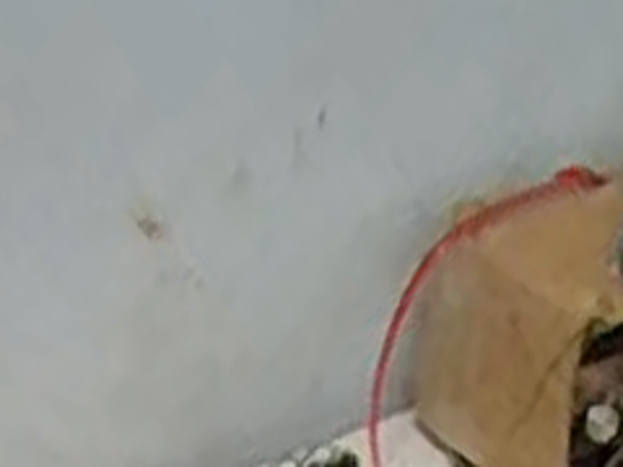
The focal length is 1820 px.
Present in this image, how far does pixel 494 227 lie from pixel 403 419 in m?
0.078

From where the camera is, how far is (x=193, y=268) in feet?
1.729

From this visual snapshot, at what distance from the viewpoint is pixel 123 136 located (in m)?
0.507

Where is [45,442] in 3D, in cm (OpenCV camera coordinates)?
(-7.7, 6.0, 52.3)

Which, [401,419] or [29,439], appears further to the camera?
[401,419]

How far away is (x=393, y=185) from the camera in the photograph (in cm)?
56.8

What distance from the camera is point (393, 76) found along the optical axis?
553 mm

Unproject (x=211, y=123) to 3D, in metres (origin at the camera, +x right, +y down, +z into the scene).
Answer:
(-0.029, -0.031, 0.521)

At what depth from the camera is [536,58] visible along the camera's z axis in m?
0.580

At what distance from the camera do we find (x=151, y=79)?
1.659 feet

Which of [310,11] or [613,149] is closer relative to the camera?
[310,11]

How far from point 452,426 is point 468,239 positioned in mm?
66

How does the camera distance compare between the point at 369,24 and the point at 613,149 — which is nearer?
the point at 369,24

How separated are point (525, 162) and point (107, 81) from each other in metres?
0.157

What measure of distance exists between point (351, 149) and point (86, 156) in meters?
0.090

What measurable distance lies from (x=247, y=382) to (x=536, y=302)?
3.66 inches

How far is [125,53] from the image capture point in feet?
1.639

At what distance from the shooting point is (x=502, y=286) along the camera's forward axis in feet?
1.705

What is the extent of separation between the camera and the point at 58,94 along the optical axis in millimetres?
492

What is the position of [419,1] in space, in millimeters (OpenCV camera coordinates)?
(32, -69, 548)
